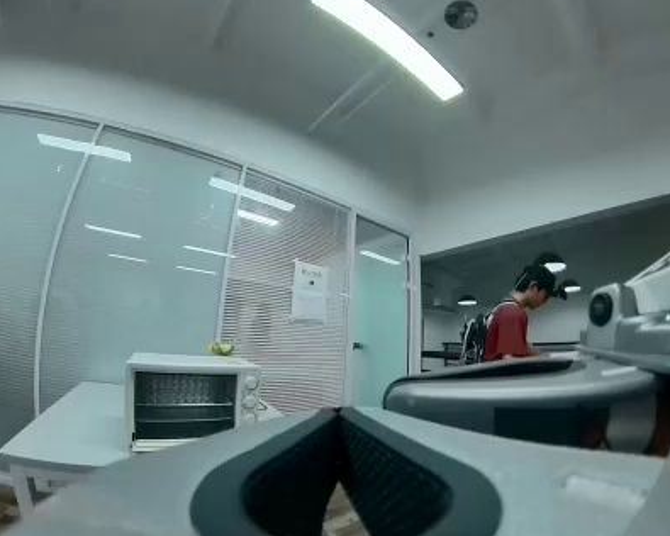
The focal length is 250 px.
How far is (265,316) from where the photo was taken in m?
1.783

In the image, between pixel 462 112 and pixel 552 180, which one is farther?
pixel 462 112

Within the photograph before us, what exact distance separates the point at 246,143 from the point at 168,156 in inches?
25.14

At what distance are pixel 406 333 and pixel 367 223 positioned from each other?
1271 millimetres

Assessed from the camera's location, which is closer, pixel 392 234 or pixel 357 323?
pixel 357 323

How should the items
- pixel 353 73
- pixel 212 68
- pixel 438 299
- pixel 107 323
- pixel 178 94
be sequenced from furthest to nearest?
pixel 438 299, pixel 353 73, pixel 212 68, pixel 178 94, pixel 107 323

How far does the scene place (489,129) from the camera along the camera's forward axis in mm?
2431

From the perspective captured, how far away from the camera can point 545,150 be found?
6.257 feet

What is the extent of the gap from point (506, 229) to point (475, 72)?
1.595 meters

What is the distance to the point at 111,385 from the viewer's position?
1067 mm

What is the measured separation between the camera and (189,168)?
1.636 m

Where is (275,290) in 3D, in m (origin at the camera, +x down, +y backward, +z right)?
(0.170, -1.868, -0.441)

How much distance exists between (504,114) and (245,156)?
2709 mm

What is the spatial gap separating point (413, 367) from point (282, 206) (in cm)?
210.7

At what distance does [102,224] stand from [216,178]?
843 mm

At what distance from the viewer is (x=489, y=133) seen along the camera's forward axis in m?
2.433

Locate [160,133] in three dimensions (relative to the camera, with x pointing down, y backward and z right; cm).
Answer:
(-98.8, -152.0, -125.5)

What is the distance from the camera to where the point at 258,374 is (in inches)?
31.32

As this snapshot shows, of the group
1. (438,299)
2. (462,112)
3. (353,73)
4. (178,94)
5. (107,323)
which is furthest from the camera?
(438,299)

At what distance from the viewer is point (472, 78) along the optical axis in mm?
2082

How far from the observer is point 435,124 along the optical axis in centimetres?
272.7

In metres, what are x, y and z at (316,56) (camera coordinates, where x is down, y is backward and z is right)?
(-1.985, -2.019, -0.165)
